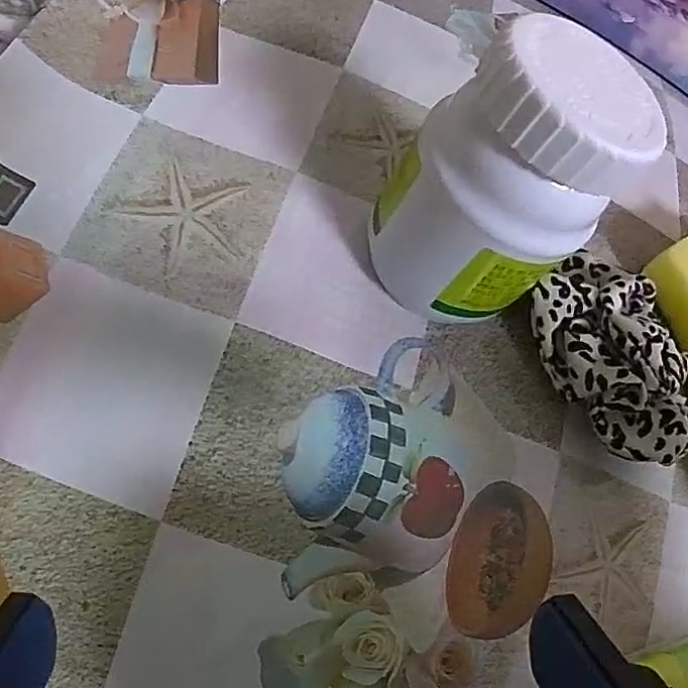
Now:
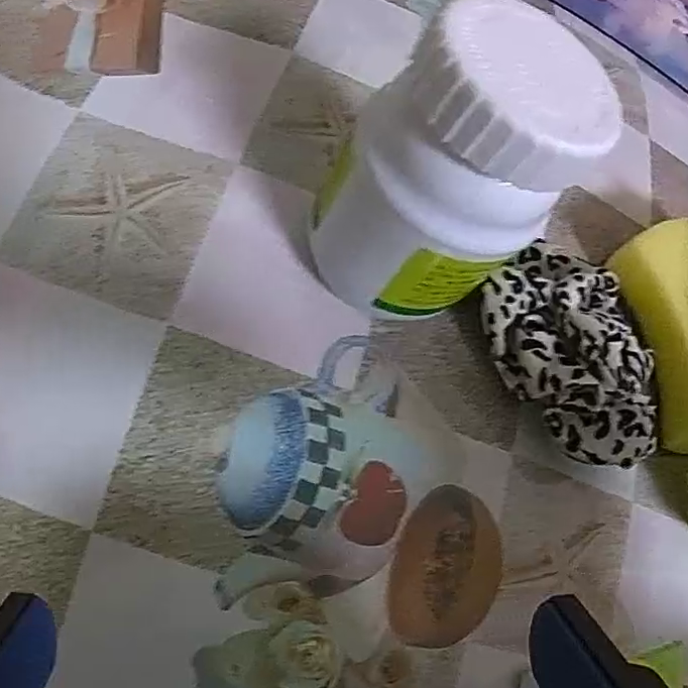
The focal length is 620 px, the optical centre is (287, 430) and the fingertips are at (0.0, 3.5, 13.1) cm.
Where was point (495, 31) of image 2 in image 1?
[554, 47]
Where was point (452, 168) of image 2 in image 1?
[517, 174]
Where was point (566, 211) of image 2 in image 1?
[604, 224]
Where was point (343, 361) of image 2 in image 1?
[402, 361]
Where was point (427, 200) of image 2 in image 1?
[493, 203]
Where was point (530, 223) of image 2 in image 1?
[585, 227]
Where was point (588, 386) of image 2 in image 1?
[632, 385]
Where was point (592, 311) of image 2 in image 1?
[634, 315]
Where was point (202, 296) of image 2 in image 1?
[266, 296]
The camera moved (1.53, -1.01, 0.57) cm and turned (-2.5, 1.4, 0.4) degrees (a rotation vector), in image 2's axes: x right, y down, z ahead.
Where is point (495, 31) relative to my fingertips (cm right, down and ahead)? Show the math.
Same point in image 1: (554, 47)
Lens distortion: too large to triangulate
Estimated depth ≈ 11.2 cm
Right of the camera ≈ 4.6 cm
Down from the camera ≈ -8.9 cm
Offset = (right, down, depth) − fingertips = (4.6, -8.9, 11.2) − (0.0, 3.5, 13.1) = (4.6, -12.4, -1.9) cm
If I closed now, would that point be between the fingertips? no
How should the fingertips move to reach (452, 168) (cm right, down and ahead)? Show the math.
Same point in image 1: (517, 174)
Lens distortion: too large to triangulate
Estimated depth ≈ 12.8 cm
Right of the camera ≈ 3.7 cm
Down from the camera ≈ -5.9 cm
Offset = (right, down, depth) − fingertips = (3.7, -5.9, 12.8) − (0.0, 3.5, 13.1) = (3.7, -9.4, -0.3) cm
If I closed now, would that point be between the fingertips? no
